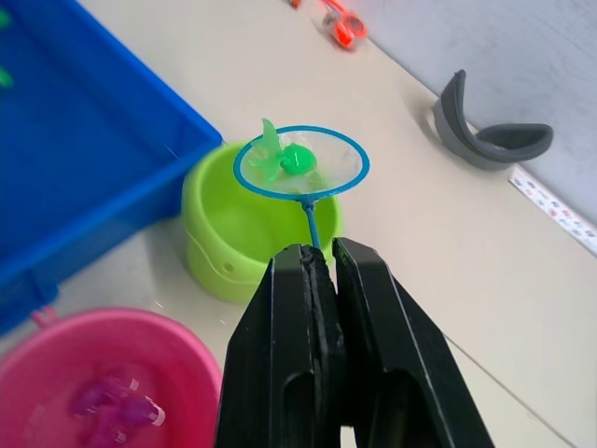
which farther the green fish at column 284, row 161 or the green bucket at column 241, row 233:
green bucket
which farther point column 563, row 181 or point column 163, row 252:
point column 563, row 181
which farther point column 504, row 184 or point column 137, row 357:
point column 504, row 184
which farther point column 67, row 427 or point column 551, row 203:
point column 551, row 203
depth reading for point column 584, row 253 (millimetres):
593
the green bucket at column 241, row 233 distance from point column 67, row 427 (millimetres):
165
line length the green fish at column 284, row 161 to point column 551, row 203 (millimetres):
555
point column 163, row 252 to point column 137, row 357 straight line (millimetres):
92
